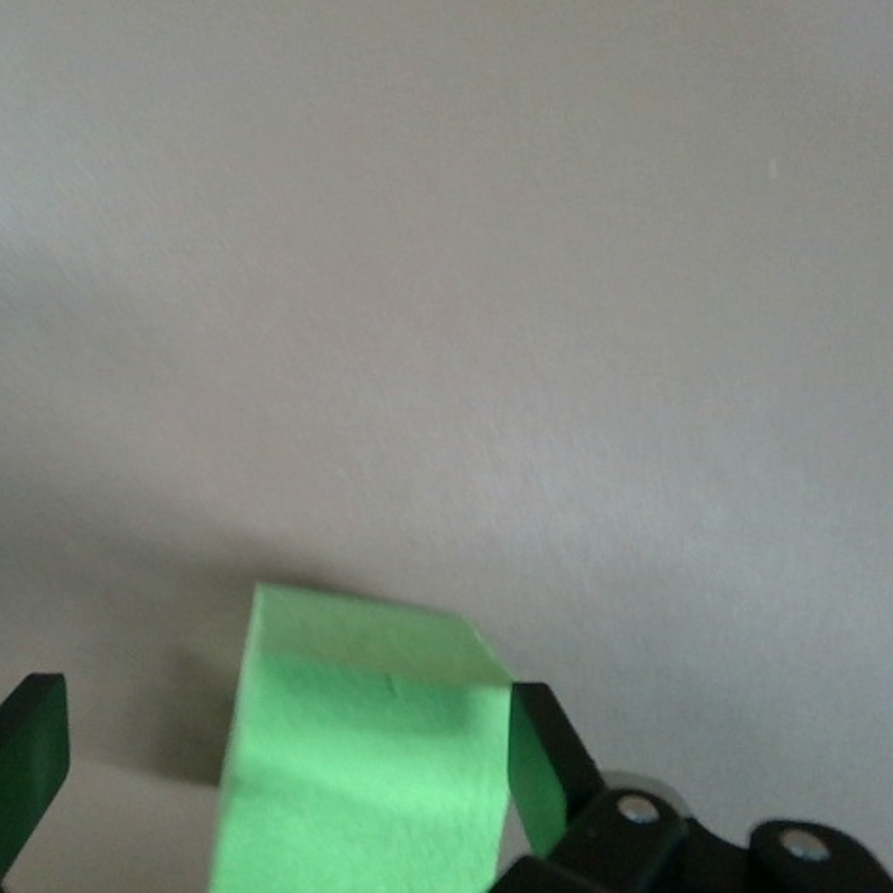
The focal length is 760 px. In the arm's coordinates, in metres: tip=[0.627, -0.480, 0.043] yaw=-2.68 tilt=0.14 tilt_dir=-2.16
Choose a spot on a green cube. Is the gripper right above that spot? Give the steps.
Green cube: pixel (360, 758)
Spot straight below the gripper: (288, 719)
Offset right in the image ~ 0.013 m
Offset up in the image ~ -0.003 m
Image right, in the arm's axes = (cos(yaw), sin(yaw)) = (cos(-2.68), sin(-2.68)) = (-0.895, -0.445)
Image up, in the arm's axes = (-sin(yaw), cos(yaw)) = (0.445, -0.895)
Move = offset right * image right + offset up * image up = 0.013 * (-0.895, -0.445) + (-0.003) * (0.445, -0.895) = (-0.013, -0.003) m
Goal = tip + move = (0.627, -0.480) + (-0.013, -0.003) = (0.614, -0.483) m
Distance to move = sqrt((-0.013)**2 + (-0.003)**2) = 0.013 m
Lined up (within 0.02 m)? 0.013 < 0.02, so yes
